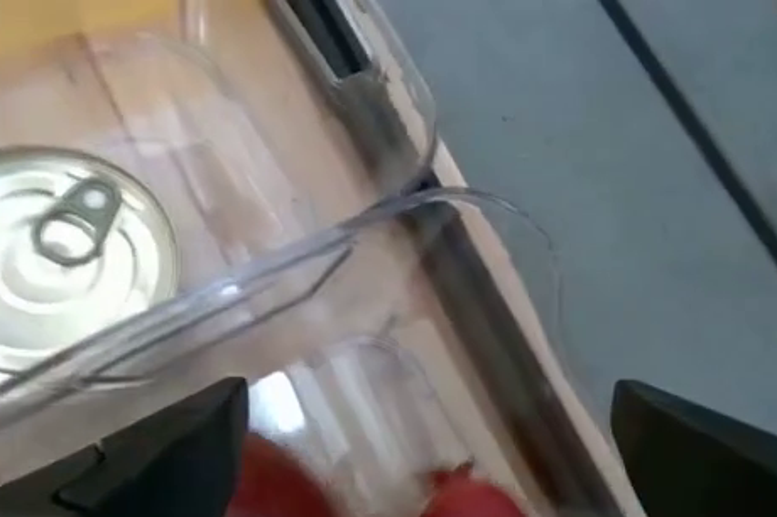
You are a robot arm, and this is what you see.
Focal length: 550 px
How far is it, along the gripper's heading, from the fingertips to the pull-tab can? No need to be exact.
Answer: 7 cm
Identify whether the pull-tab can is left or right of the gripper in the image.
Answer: left
